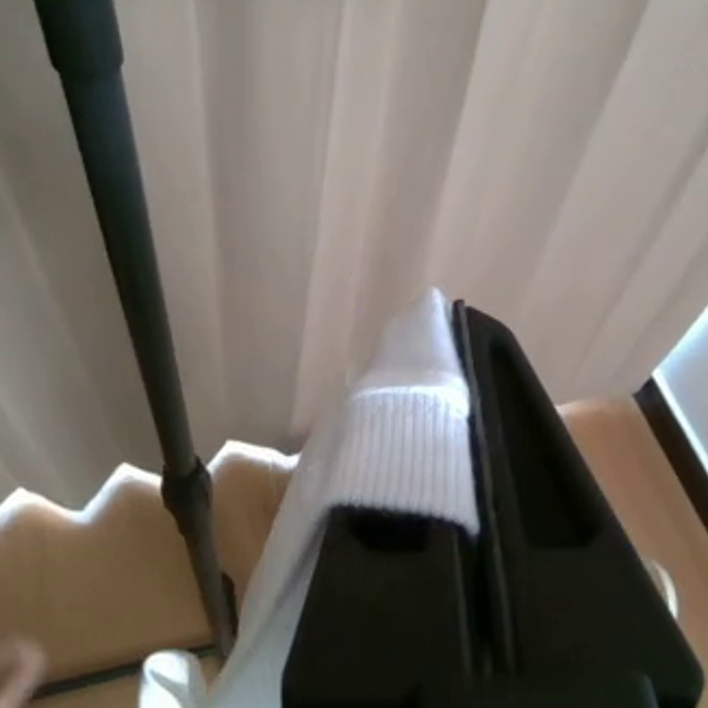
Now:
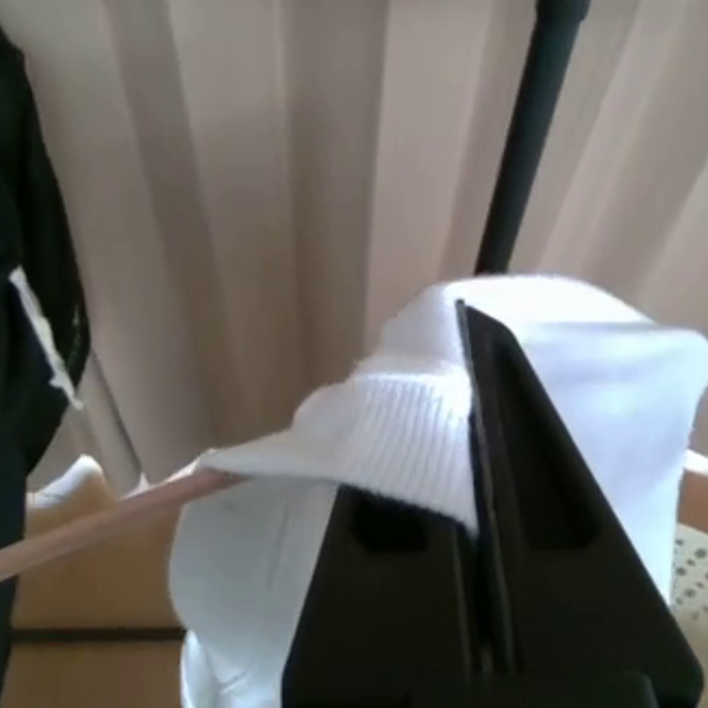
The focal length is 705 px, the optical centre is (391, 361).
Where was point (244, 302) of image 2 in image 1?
out of view
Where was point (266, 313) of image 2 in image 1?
[28, 346]
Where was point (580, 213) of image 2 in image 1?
[350, 190]
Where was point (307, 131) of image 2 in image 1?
[9, 143]
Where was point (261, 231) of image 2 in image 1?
out of view
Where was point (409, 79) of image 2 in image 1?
hidden
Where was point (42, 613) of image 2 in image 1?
out of view
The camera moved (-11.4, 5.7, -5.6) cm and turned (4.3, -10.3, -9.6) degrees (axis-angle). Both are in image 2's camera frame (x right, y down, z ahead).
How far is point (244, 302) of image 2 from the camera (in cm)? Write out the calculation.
Same point in image 1: out of view, so can't triangulate
Estimated depth ≈ 98.6 cm
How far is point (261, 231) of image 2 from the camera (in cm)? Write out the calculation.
Same point in image 1: out of view, so can't triangulate
Estimated depth ≈ 92.1 cm
